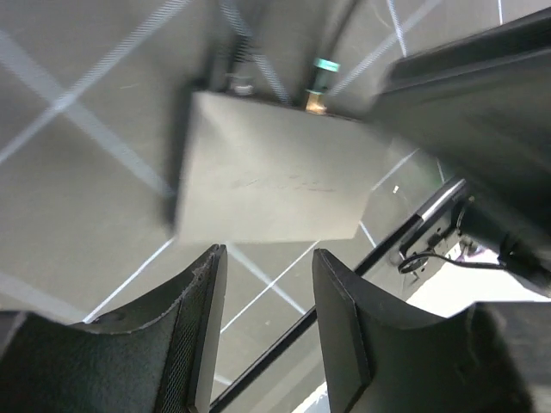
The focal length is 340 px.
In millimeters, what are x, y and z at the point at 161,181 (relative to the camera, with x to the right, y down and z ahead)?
(-77, -18, 225)

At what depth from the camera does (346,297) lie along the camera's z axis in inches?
3.44

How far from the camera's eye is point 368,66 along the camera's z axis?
0.850 feet

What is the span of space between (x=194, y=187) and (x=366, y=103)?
157 mm

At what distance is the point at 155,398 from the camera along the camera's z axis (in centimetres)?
6.6

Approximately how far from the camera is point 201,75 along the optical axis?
207 millimetres

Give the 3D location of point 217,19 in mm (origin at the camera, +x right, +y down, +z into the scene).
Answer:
(-35, -111, 197)

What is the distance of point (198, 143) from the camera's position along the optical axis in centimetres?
19.9

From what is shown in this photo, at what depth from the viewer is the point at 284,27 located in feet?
0.711

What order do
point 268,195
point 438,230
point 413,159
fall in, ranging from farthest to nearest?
1. point 438,230
2. point 413,159
3. point 268,195

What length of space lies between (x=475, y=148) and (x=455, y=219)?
318mm

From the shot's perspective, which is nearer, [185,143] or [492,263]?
[185,143]

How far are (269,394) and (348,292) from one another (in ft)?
1.186

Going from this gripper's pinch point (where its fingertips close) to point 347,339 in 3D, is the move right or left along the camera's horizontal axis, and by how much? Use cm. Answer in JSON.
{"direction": "right", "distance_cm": 2.0}

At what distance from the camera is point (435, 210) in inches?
14.93

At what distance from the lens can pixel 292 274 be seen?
32.5 cm

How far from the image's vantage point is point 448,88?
10.1 centimetres

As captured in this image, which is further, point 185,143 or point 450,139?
point 185,143

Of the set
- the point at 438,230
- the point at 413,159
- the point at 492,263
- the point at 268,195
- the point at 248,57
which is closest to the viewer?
the point at 248,57

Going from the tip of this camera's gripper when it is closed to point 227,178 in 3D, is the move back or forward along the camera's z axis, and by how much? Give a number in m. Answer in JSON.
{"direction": "forward", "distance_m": 0.069}

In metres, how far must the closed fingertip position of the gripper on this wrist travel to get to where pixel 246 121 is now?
0.093

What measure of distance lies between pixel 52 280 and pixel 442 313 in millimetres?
503

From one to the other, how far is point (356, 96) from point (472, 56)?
0.151 meters

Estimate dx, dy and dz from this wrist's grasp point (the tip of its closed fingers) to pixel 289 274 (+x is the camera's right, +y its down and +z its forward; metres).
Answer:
(0.016, 0.044, 0.174)

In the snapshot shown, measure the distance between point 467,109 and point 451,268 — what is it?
416 millimetres

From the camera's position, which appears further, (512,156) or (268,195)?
(268,195)

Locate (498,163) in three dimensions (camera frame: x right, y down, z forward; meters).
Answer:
(0.071, -0.014, 0.107)
